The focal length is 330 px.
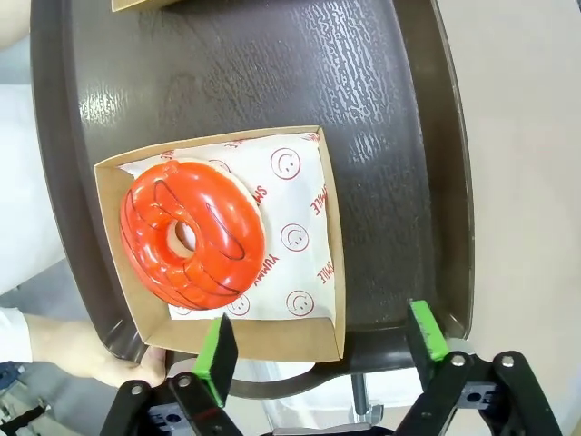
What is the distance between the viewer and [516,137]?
13.12 inches

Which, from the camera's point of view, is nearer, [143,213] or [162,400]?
[162,400]

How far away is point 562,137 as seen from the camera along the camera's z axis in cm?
31.5

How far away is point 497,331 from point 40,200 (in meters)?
0.72

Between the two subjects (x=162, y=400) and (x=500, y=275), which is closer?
(x=162, y=400)

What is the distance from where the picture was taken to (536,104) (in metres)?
0.31

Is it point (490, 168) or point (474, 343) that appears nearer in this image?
point (490, 168)

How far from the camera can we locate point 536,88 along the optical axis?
12.14 inches

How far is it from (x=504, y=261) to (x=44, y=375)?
3.63 meters

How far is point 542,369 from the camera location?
401mm

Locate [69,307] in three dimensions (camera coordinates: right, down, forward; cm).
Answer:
(-152.5, 58.7, 186.8)

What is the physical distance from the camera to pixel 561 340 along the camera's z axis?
38.1 cm

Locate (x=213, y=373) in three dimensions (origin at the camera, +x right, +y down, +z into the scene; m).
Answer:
(-0.027, 0.053, 0.105)

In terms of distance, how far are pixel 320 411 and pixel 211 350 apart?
18.39 inches

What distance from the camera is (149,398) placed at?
88 mm

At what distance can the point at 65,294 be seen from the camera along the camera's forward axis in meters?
1.84

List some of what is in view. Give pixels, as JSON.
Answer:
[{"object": "red donut", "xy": [192, 232]}]

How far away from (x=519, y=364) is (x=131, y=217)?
0.19 m
